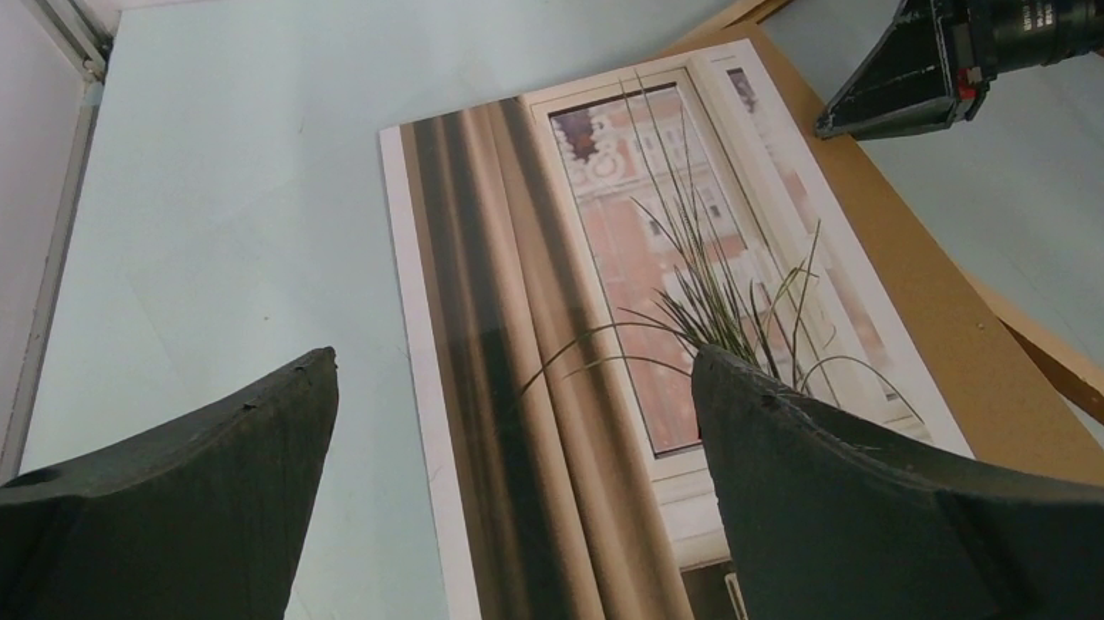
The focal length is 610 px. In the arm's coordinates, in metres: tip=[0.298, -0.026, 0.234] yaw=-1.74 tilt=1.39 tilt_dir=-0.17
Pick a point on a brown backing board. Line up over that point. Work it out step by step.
Brown backing board: pixel (1023, 433)
Where the gripper would land: (527, 517)
Gap right in the picture ≈ 0.289 m
Gap up in the picture ≈ 0.041 m
Picture right, in the arm's axes = (cos(yaw), sin(yaw)) = (cos(-1.74), sin(-1.74)) = (-0.168, -0.986)
Picture up, in the arm's axes = (-sin(yaw), cos(yaw)) = (0.986, -0.168)
Move = gap right · picture right + gap up · picture up = 0.289 · (-0.168, -0.986) + 0.041 · (0.986, -0.168) = (-0.008, -0.292) m
Target = tip + move = (0.298, -0.026) + (-0.008, -0.292) = (0.290, -0.318) m
Distance to move = √((-0.008)² + (-0.292)²) = 0.292 m
Lined up to begin with (within 0.02 m)? 0.292 ≥ 0.02, so no
